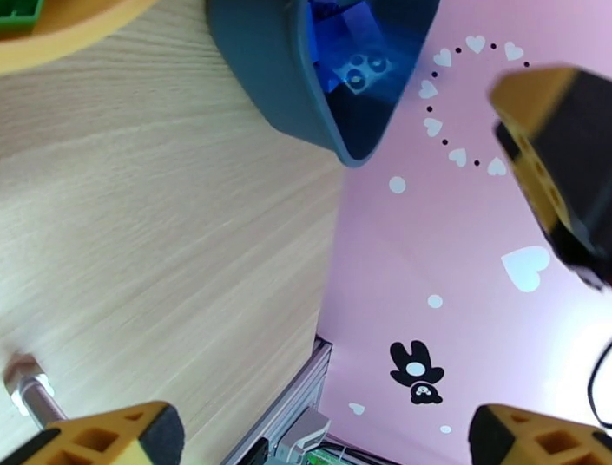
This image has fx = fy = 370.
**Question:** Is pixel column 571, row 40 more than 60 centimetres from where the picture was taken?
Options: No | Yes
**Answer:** No

